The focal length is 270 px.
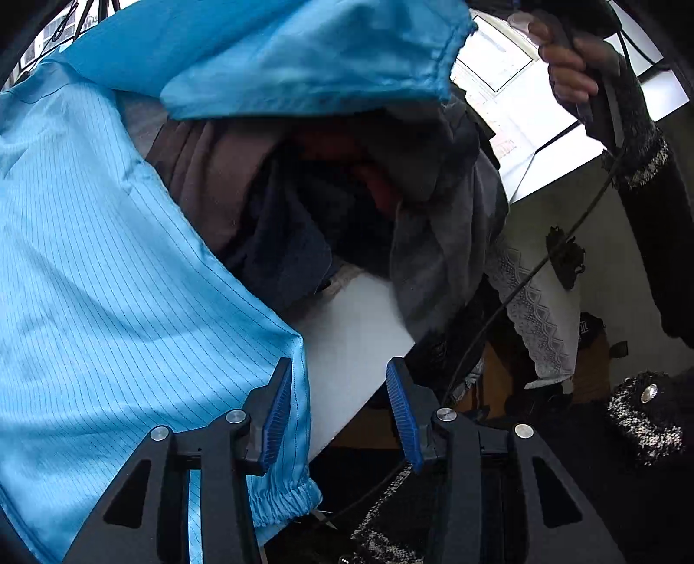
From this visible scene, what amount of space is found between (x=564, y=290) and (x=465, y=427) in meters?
1.033

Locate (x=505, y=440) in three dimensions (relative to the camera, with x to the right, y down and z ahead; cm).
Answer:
(5.1, 4.7, 6.4)

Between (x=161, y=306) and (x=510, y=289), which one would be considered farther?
(x=510, y=289)

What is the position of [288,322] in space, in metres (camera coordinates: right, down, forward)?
(-0.034, 0.019, 0.161)

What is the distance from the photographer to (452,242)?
176 millimetres

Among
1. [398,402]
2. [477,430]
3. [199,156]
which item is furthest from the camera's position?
[199,156]

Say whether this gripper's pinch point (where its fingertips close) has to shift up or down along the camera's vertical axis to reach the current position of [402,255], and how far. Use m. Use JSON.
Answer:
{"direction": "up", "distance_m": 0.059}

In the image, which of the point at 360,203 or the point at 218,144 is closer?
the point at 218,144

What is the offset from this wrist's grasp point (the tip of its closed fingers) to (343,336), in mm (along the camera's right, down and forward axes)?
(0, -6, 40)

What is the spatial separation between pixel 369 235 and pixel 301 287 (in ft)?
0.233

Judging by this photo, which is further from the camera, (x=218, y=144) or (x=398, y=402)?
(x=218, y=144)

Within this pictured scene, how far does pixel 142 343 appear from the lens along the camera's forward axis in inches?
3.96

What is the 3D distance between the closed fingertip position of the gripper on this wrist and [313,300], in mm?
54

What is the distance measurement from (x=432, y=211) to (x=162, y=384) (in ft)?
0.622

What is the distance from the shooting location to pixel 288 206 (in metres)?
0.138

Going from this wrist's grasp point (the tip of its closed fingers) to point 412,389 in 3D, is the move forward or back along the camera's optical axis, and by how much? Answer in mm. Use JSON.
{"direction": "back", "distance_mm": 40}

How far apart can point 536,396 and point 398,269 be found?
1020mm

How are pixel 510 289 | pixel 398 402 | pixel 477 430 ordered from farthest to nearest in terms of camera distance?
pixel 510 289
pixel 398 402
pixel 477 430

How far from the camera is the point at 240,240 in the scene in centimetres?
13.8

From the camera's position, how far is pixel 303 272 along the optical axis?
137mm

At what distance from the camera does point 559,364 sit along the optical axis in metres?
0.671

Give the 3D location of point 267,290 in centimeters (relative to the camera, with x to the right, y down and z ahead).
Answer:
(-4.1, -0.1, 13.9)

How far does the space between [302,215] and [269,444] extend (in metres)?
0.109

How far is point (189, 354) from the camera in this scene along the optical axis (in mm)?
109

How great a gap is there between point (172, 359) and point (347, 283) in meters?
0.122

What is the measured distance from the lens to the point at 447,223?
17.3 cm

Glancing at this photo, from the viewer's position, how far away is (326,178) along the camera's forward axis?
6.15 inches
